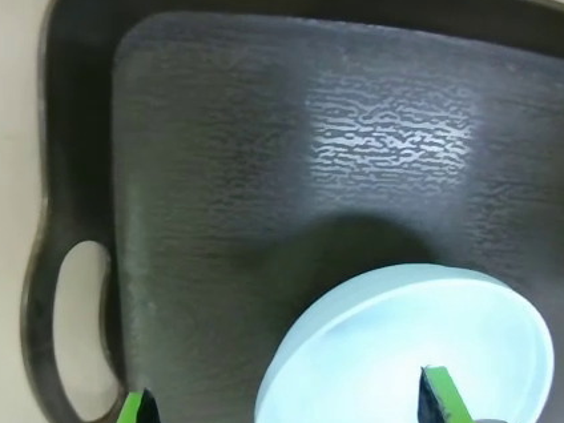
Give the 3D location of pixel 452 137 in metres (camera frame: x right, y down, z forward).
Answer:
(0.070, -0.030, 0.188)

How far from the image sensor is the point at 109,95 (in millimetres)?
159

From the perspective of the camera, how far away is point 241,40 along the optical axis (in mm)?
162

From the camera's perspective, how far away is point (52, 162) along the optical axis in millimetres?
143

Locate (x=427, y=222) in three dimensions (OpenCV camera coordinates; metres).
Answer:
(0.062, 0.005, 0.198)

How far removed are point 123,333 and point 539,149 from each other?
0.200 m

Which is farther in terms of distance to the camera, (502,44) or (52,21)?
(502,44)

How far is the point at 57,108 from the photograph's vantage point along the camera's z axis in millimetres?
140

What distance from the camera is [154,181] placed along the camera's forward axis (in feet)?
0.564

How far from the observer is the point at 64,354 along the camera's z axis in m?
0.186

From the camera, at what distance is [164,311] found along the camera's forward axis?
189 mm

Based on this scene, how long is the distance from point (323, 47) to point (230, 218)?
0.073 meters

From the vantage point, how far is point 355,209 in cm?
19.0

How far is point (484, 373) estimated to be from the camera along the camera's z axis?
6.91 inches

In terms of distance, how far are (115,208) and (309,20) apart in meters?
0.099

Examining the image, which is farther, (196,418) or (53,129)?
(196,418)

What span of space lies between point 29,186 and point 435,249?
0.168 meters

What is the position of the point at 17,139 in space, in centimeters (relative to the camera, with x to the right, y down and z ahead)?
(-9.6, -2.7, 15.6)

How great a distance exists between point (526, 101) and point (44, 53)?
0.189 m

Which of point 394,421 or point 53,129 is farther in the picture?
point 394,421

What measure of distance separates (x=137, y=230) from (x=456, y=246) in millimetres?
136
